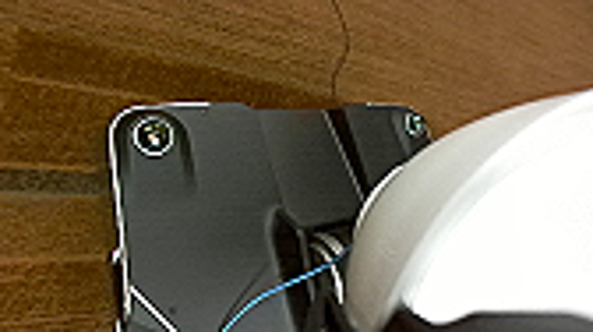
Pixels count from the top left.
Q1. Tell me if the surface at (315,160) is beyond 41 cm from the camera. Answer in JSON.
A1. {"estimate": true}

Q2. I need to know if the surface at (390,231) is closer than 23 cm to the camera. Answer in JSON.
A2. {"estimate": true}

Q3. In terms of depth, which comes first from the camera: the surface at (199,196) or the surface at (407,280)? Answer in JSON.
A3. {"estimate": "surface at (407,280)"}

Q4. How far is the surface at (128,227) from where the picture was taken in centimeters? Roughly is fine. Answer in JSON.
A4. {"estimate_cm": 41}

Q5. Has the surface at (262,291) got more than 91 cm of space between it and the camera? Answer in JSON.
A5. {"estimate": false}

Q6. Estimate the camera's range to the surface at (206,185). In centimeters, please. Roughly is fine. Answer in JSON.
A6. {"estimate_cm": 46}

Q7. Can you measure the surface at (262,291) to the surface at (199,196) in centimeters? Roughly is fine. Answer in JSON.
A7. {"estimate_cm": 16}

